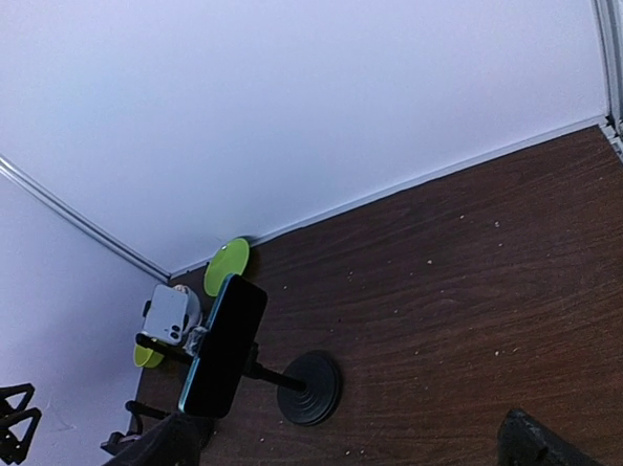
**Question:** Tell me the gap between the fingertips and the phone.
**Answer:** 0.260 m.

